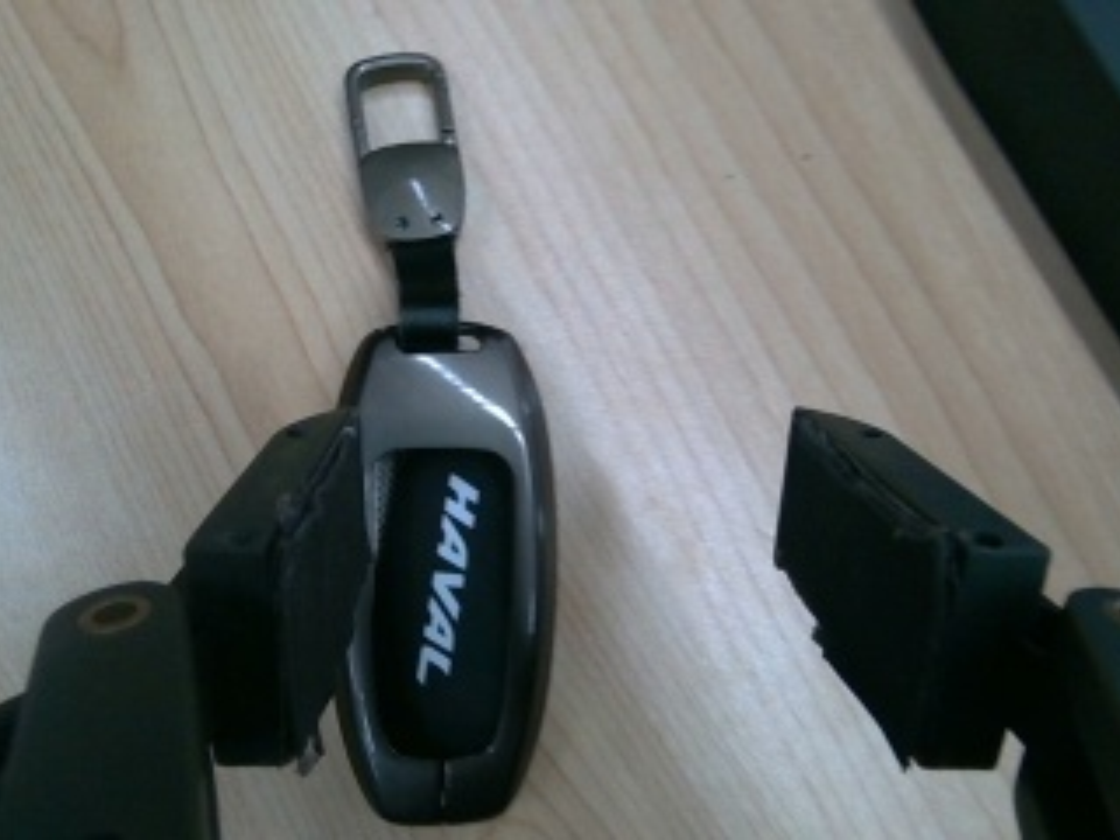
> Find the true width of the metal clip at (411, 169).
~20 millimeters
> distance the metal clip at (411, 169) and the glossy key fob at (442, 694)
~100 millimeters
